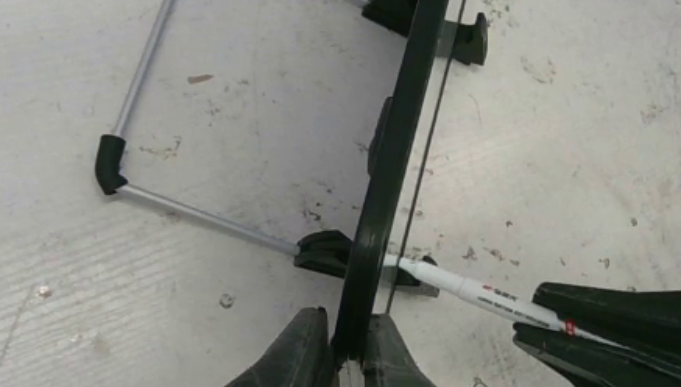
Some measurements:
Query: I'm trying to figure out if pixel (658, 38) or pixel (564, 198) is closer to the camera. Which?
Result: Pixel (564, 198).
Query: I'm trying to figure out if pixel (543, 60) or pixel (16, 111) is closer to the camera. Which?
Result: Pixel (16, 111).
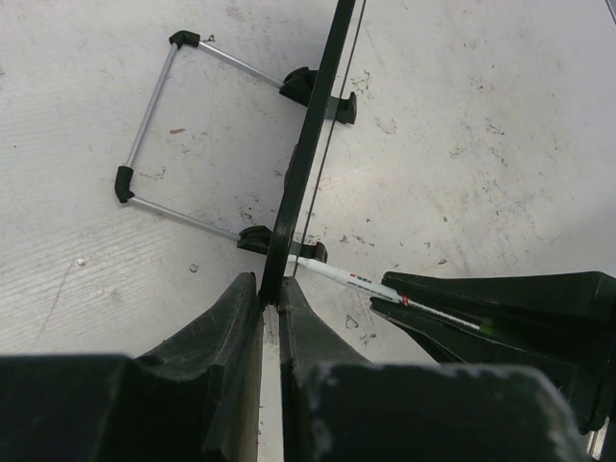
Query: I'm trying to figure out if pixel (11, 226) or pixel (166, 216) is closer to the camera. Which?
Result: Pixel (11, 226).
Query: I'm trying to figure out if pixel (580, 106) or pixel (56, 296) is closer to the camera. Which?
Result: Pixel (56, 296).
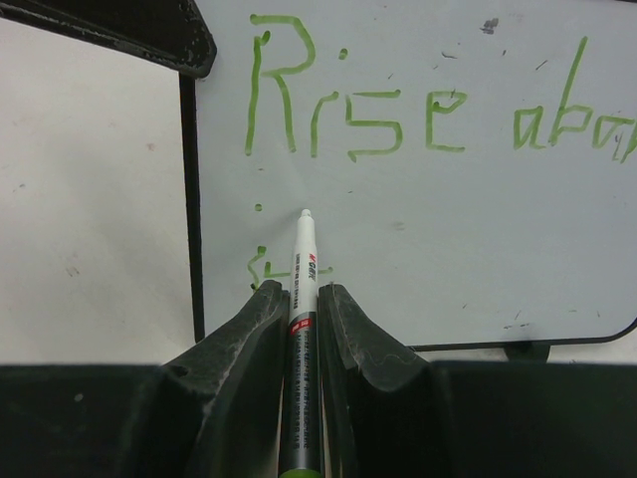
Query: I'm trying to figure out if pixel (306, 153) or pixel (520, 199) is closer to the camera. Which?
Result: Pixel (306, 153).
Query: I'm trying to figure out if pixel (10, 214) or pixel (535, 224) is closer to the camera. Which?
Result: Pixel (535, 224).
